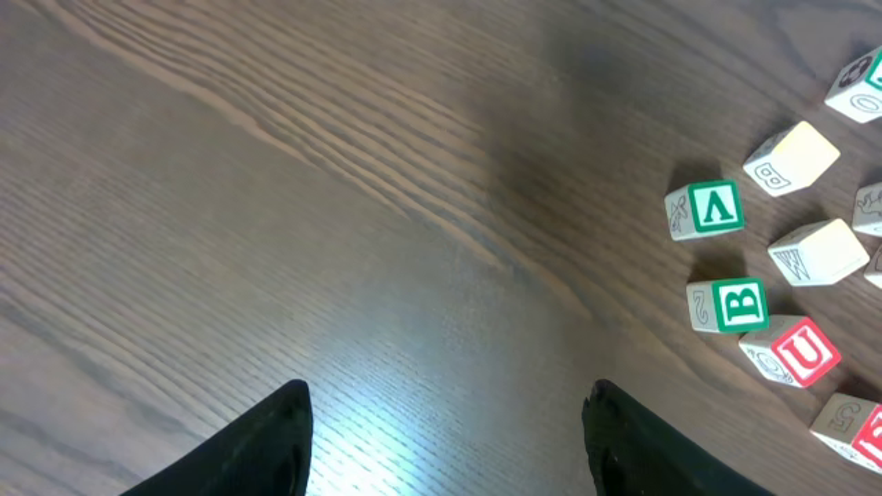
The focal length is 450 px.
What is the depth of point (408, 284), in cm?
29.6
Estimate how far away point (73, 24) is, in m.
0.326
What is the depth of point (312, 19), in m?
0.321
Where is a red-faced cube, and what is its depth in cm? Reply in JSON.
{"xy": [791, 352], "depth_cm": 25.4}
